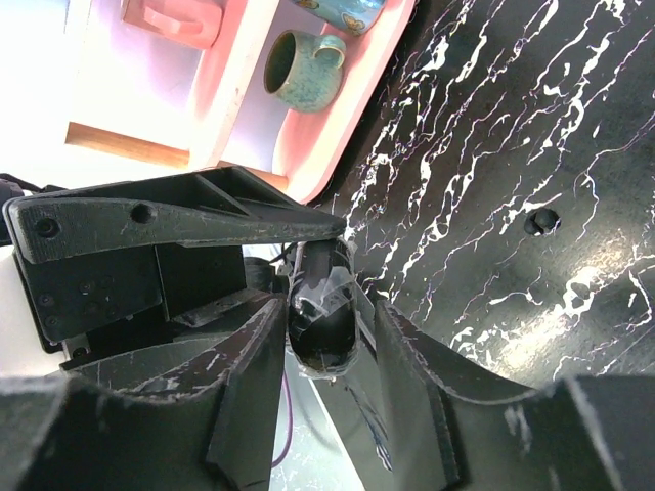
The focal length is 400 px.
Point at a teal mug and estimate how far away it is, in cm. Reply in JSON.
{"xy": [304, 70], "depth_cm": 53.3}
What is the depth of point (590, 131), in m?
0.335
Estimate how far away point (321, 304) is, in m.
0.132
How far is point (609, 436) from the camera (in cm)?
3.1
